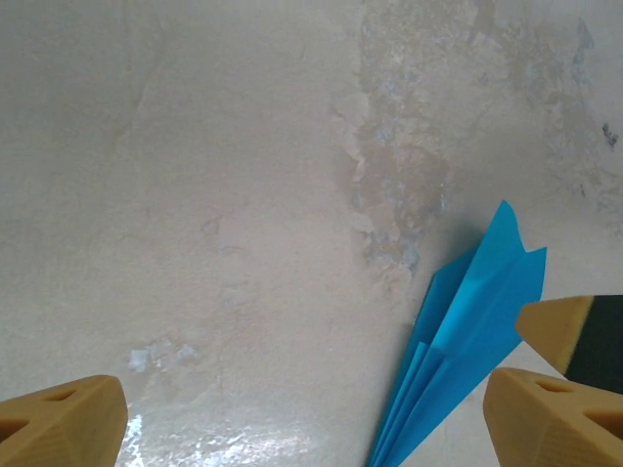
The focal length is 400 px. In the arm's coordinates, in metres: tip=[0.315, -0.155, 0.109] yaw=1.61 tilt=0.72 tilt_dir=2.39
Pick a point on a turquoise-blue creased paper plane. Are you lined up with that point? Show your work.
Turquoise-blue creased paper plane: pixel (463, 332)
Going straight down, the gripper lands at: (186, 326)
Offset right in the image ≈ 0.178 m
Offset up in the image ≈ -0.018 m
Image right, in the arm's axes = (cos(yaw), sin(yaw)) = (cos(1.61), sin(1.61)) = (-0.039, 0.999)
Image up, in the arm's axes = (-sin(yaw), cos(yaw)) = (-0.999, -0.039)
Move = offset right × image right + offset up × image up = 0.178 × (-0.039, 0.999) + (-0.018) × (-0.999, -0.039) = (0.011, 0.179) m
New position = tip + move = (0.315, -0.155) + (0.011, 0.179) = (0.326, 0.024) m
Distance to move = √(0.011² + 0.179²) = 0.179 m
Lined up (within 0.02 m)? 0.179 ≥ 0.02, so no
